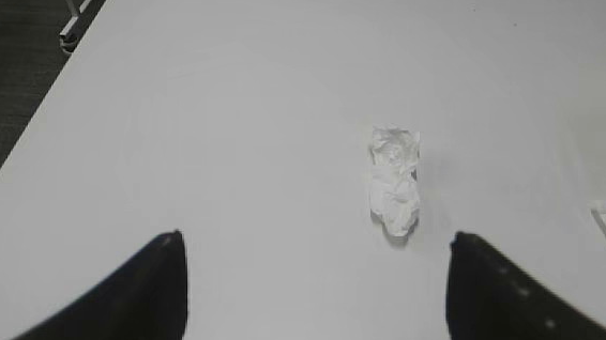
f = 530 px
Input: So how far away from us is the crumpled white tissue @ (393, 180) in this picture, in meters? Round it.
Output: 0.41 meters
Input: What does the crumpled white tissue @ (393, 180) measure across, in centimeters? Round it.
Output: 4 centimeters
